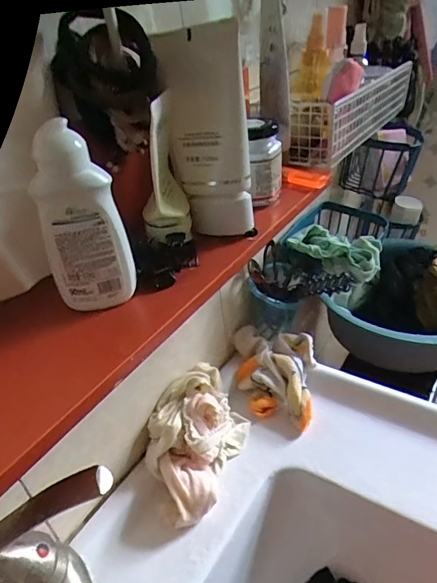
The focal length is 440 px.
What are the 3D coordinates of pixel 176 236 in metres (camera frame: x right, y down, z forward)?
(-0.032, -0.042, 0.335)

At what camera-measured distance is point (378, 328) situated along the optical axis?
66.6 centimetres

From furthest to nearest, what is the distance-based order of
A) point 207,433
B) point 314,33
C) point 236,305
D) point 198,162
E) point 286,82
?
point 236,305
point 314,33
point 207,433
point 286,82
point 198,162

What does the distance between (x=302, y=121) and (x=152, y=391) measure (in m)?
0.34

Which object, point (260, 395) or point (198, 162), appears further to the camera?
point (260, 395)

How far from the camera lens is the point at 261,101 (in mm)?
475

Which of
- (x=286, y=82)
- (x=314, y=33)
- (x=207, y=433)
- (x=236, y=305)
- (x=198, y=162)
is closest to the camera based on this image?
(x=198, y=162)

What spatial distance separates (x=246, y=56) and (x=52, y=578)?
49.2 centimetres

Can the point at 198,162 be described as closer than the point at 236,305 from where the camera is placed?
Yes

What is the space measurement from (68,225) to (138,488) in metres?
0.33

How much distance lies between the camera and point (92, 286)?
0.28 m

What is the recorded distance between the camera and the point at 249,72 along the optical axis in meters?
0.46

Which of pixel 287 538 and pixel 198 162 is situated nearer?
pixel 198 162

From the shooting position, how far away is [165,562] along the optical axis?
431mm

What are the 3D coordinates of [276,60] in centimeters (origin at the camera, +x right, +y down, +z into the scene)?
(5.5, -21.7, 41.3)

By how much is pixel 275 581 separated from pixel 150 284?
38.9cm

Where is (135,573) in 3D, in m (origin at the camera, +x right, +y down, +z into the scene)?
(-0.081, 0.273, 0.426)

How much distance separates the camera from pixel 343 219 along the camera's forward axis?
2.487 ft

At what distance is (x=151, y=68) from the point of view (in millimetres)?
297

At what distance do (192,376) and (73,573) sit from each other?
23.8cm

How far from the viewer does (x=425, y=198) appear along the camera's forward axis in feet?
3.25

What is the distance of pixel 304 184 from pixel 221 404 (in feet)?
0.84

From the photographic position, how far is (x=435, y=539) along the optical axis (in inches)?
16.92
